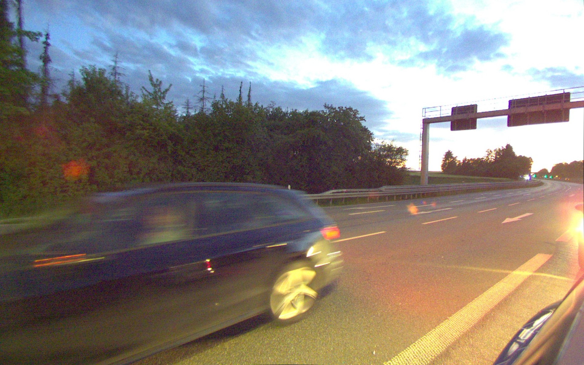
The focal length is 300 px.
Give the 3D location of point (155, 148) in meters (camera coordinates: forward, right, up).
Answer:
(17.71, -7.75, 1.73)

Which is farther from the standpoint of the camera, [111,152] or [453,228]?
[111,152]

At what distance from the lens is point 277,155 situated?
21.9 m

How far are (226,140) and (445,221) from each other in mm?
13661

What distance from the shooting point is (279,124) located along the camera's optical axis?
83.0ft

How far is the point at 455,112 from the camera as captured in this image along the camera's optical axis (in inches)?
1129

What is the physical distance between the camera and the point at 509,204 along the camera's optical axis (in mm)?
18065

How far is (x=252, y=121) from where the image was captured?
63.2ft

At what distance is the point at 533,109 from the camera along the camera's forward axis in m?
24.4

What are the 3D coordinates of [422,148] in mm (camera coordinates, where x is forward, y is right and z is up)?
(31175, 13833, 3057)

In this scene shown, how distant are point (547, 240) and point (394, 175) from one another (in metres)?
24.7

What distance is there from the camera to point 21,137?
587 inches

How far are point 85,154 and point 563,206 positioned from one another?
2602cm

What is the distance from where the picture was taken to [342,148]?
25453 mm

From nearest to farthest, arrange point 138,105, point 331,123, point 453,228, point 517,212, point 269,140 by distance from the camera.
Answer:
point 453,228, point 517,212, point 138,105, point 269,140, point 331,123

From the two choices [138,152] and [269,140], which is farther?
[269,140]

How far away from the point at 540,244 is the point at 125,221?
338 inches

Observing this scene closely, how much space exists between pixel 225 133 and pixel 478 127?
23.7 meters

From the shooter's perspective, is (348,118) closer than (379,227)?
No

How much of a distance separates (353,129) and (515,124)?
553 inches

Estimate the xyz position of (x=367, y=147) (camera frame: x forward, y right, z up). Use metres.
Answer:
(28.62, 7.54, 2.84)

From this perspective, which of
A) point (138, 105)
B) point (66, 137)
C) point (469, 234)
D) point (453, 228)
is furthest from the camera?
point (138, 105)

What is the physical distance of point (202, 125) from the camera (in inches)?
724
